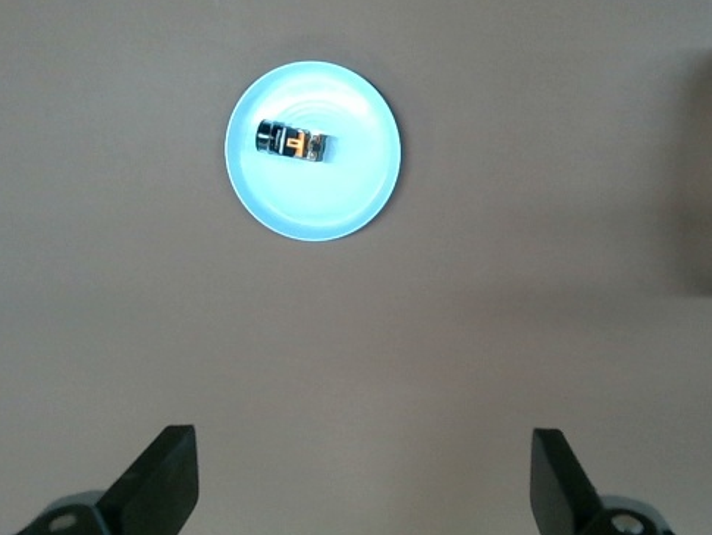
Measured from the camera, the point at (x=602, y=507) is 115 millimetres away.
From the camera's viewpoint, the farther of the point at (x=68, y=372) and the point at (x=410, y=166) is the point at (x=68, y=372).
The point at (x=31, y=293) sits 690 millimetres from the camera.
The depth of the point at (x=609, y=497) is 647 millimetres.
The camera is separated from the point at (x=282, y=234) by 633 millimetres.
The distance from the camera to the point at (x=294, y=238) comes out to 619 millimetres.
